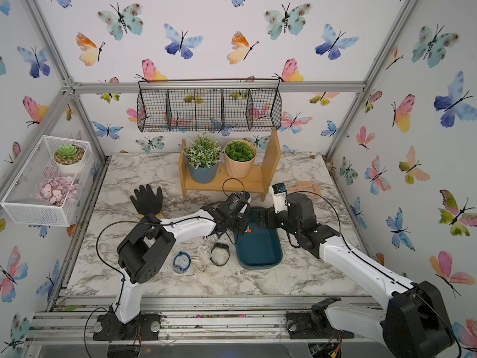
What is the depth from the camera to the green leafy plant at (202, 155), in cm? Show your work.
Opposite edges: (186, 155), (219, 155)
True span: about 13.3 cm
Span in pixels = 219 - 186 = 33 px
Focal length: about 240 px
Depth = focal length * true span / span in pixels = 240 * 13.3 / 33 = 96.7 cm
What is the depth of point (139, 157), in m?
1.235
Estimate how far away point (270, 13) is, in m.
0.784
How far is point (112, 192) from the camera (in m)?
1.096
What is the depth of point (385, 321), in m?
0.436
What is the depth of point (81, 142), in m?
0.769
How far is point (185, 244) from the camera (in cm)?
93.3
